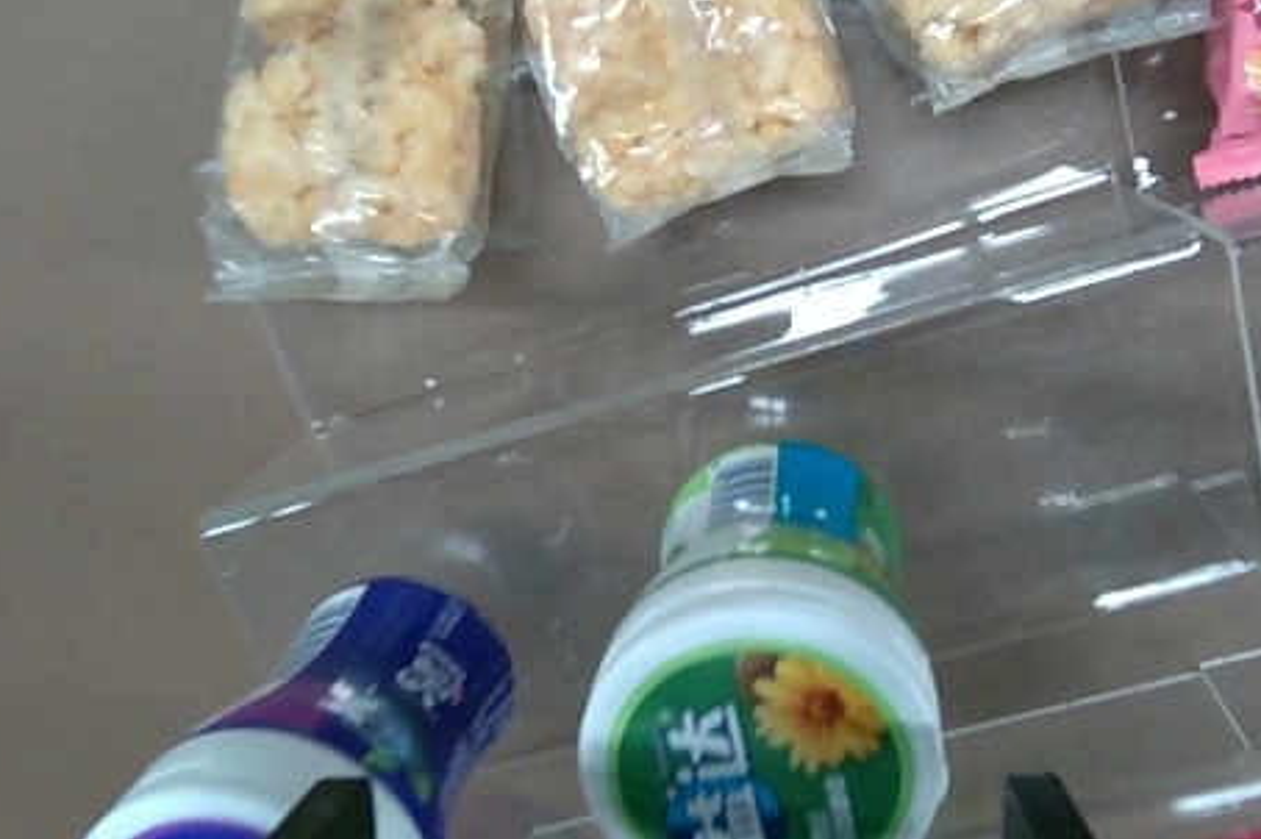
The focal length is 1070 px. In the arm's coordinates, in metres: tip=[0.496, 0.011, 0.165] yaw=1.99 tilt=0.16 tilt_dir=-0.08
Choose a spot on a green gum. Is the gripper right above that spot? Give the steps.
Green gum: at (762, 723)
Spot straight below the gripper: (704, 767)
Gap right in the image ≈ 0.009 m
Gap up in the image ≈ 0.008 m
Image right, in the arm's axes = (cos(yaw), sin(yaw)) = (cos(1.99), sin(1.99)) = (-0.407, 0.913)
Image up, in the arm's axes = (-sin(yaw), cos(yaw)) = (-0.913, -0.407)
Move = gap right * image right + gap up * image up = 0.009 * (-0.407, 0.913) + 0.008 * (-0.913, -0.407) = (-0.011, 0.005) m
Target = tip + move = (0.496, 0.011) + (-0.011, 0.005) = (0.485, 0.016) m
Length of the move = sqrt((-0.011)^2 + 0.005^2) = 0.012 m
Lined up (within 0.02 m)? 0.012 < 0.02, so yes
